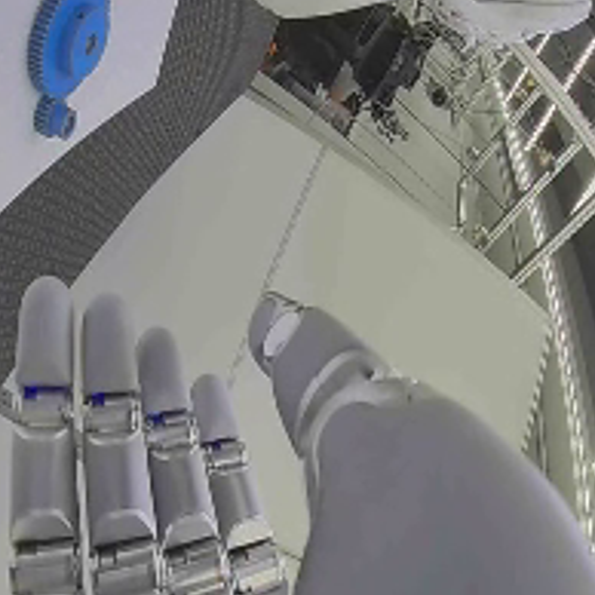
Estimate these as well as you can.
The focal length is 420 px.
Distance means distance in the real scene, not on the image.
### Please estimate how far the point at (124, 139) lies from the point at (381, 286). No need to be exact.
104 centimeters

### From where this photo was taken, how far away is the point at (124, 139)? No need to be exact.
40 centimeters

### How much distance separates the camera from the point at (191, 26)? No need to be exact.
40 centimeters

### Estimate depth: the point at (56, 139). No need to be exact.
28 centimeters

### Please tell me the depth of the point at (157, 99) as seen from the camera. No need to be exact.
43 centimeters

